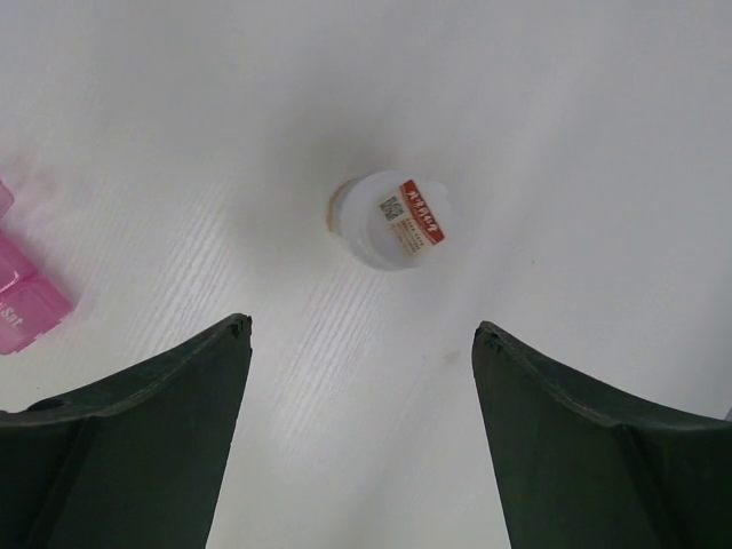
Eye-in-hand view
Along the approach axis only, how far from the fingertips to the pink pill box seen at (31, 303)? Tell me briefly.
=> Around 6.2 centimetres to go.
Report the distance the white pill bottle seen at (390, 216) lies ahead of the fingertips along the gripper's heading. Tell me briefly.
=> 6.0 centimetres ahead.
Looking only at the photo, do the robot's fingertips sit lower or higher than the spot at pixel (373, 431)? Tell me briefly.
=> In the photo, the robot's fingertips appear higher than the spot at pixel (373, 431).
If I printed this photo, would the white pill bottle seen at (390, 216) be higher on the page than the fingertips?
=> Yes.
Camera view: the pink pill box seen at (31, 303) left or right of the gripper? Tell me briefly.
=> Easy: left.
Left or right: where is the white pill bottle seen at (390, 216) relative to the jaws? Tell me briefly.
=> Right.
